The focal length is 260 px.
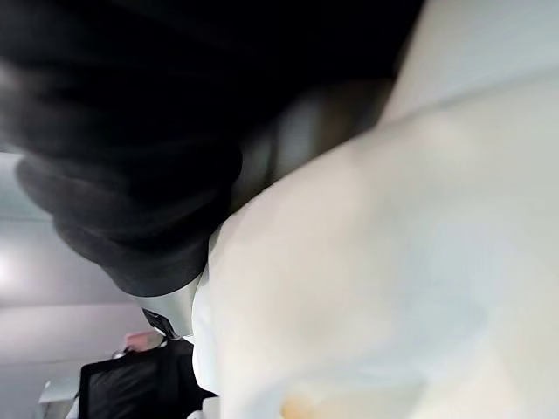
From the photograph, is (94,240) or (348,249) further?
(94,240)

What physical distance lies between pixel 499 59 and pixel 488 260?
0.121ft

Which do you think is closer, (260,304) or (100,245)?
(260,304)

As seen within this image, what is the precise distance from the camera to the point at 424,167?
0.047 m

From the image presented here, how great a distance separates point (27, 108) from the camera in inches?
2.55

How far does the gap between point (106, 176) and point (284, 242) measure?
5.0 centimetres

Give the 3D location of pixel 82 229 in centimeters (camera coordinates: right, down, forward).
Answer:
(-6.3, 0.3, 8.6)

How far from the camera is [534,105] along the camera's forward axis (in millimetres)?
40

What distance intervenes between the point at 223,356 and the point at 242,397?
0.010 m

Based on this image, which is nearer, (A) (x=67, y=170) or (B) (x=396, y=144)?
(B) (x=396, y=144)

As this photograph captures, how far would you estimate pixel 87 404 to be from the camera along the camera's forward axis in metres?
0.935

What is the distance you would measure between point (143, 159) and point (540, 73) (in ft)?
0.278

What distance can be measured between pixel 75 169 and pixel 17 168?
0.111ft

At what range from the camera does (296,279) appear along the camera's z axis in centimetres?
6.2

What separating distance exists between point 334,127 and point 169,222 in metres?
0.061

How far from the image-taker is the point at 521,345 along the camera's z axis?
0.131 ft

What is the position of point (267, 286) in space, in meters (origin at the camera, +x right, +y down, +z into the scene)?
(-0.001, 0.016, 0.062)

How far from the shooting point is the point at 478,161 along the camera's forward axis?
49 mm

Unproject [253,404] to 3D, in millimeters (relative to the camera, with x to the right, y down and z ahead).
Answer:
(-5, 42, 60)

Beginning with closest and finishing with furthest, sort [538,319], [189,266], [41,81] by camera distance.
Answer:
[538,319] < [41,81] < [189,266]

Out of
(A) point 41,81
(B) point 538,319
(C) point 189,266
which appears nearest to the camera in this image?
(B) point 538,319

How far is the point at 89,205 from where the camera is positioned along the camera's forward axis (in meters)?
0.077

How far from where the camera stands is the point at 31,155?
2.91 inches
